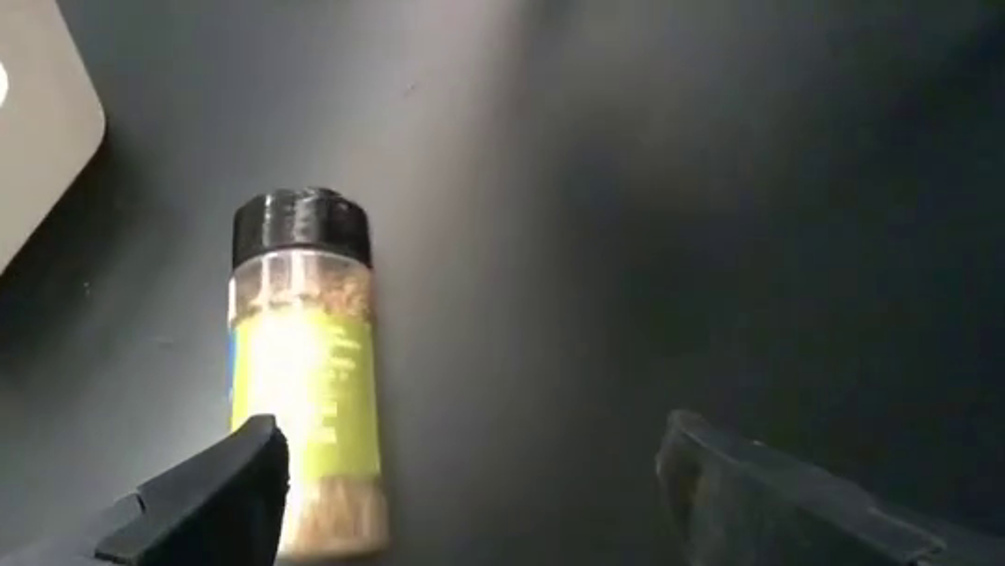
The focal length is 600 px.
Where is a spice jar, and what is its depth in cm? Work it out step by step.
Location: (302, 345)
Endpoints: (291, 191), (315, 557)
Size in the image = sqrt((315 - 291)^2 + (557 - 191)^2) = 367 px
True size: about 11.4 cm
Depth = focal length * true size / size in the image = 600 * 11.4 / 367 = 18.6 cm
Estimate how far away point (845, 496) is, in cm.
7.1
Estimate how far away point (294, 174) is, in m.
0.243
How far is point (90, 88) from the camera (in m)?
0.217
